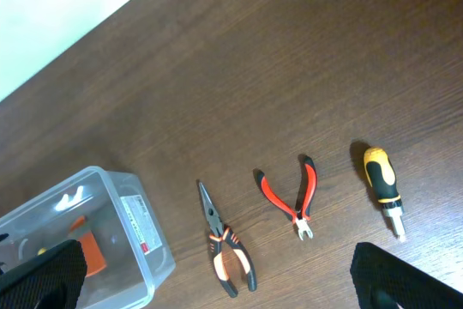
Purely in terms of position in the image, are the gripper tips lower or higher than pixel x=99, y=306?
higher
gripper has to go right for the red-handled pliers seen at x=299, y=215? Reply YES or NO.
YES
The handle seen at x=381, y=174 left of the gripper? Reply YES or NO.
NO
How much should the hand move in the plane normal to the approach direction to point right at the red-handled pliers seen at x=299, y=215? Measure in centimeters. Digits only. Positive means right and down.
10.8, 16.0
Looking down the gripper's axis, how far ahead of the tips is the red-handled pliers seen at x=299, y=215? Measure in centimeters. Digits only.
23.4
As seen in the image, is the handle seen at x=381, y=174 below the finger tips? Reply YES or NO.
NO
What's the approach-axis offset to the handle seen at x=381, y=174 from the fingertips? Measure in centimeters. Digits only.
22.0
